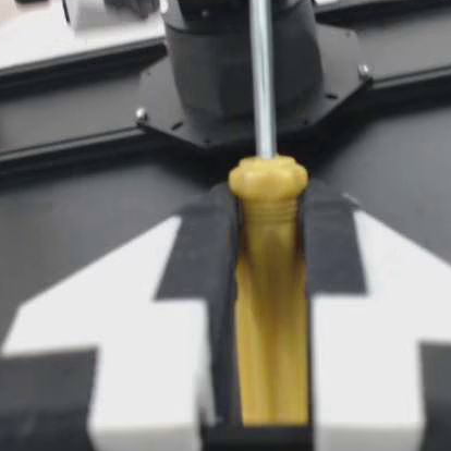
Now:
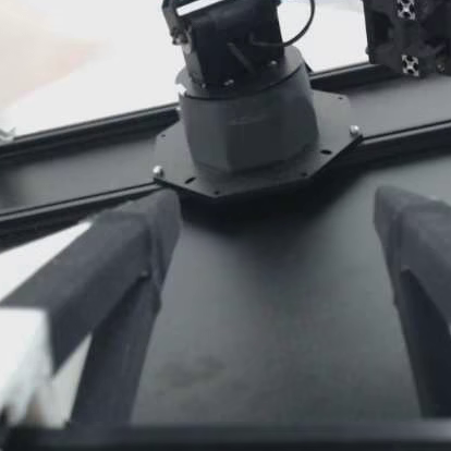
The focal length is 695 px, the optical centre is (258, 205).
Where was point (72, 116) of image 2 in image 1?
[50, 48]
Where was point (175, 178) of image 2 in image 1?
[161, 123]
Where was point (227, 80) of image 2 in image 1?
[219, 11]
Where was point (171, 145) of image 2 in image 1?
[156, 85]
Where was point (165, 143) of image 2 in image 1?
[149, 82]
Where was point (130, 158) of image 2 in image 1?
[112, 98]
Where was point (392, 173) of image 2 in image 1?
[405, 122]
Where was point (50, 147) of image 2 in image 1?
[25, 83]
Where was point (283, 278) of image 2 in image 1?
hidden
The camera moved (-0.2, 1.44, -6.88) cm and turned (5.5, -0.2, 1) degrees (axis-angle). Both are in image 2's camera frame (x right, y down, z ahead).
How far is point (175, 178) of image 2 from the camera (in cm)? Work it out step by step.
In image 1: (161, 123)
Lens distortion: small
Without the rotation = (161, 123) rotated by (-5.5, 0.2, -1) degrees = (163, 192)
Disparity in y = 192 - 178 = 14 px
Pixels from centre = 192 - 205 = -13 px
Depth = (focal length * move down - pixels from centre * move ahead) / disparity = (695 * 1.44 - (-13) * (-6.88)) / 14 = (1000.8 - 89.44) / 14 = 911.36 / 14 = 65.1 cm
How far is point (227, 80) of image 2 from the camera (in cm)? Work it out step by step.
In image 1: (219, 11)
Lens distortion: small
Without the rotation = (219, 11) rotated by (-5.5, 0.2, -1) degrees = (220, 82)
Disparity in x = 220 - 227 = -7 px, too small to triangulate
Depth: about 59.9 cm
